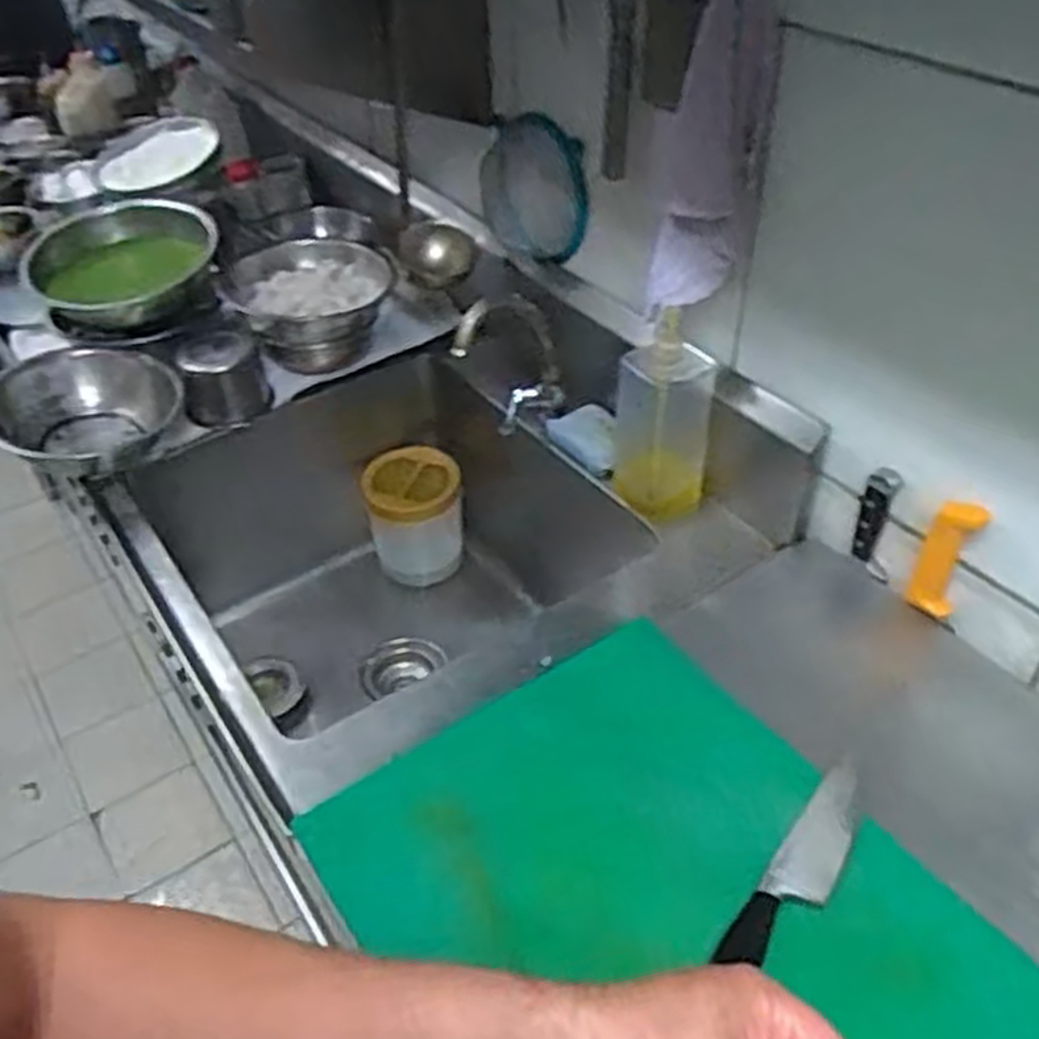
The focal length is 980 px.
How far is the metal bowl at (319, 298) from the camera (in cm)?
151.4
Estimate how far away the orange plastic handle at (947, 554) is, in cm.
98.4
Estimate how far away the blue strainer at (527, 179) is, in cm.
135.9
